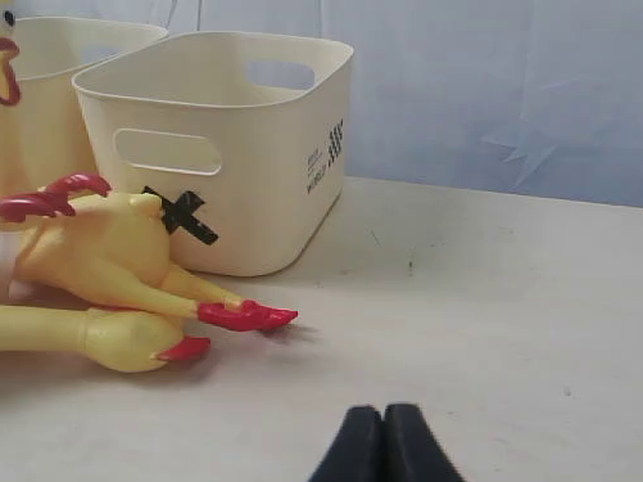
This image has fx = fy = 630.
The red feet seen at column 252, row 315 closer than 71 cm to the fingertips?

Yes

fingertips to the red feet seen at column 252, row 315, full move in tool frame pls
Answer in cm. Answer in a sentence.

You'd move 8.5 cm to the left, 9.9 cm down and 29.2 cm forward.

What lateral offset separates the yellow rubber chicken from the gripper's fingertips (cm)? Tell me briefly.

Looks like 18.5 cm to the left.

